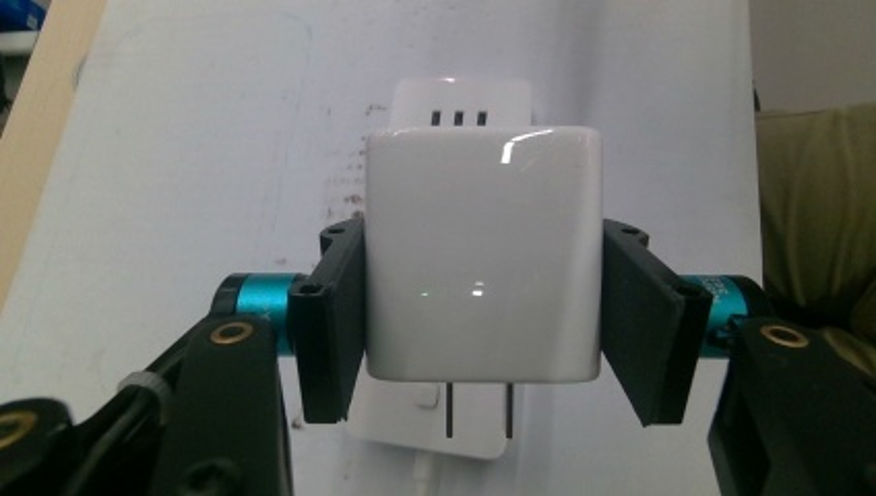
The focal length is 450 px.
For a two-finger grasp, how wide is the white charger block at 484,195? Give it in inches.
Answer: Roughly 1.9 inches.
